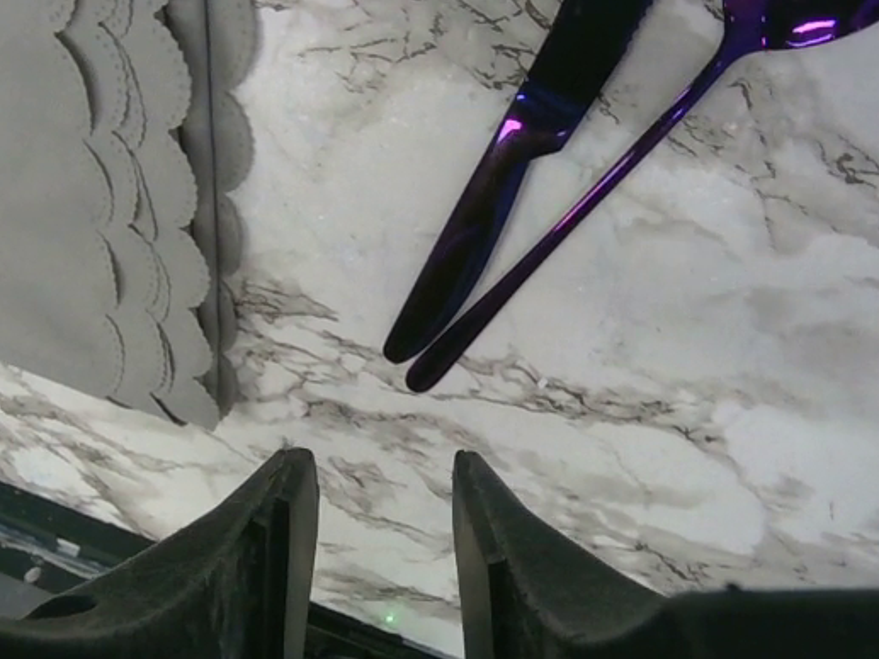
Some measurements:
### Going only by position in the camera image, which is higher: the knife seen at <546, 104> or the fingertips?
The knife seen at <546, 104>

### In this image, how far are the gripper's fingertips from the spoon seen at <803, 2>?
Approximately 13.0 cm

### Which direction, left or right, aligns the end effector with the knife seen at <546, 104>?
Right

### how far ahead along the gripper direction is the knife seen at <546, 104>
Approximately 9.9 cm

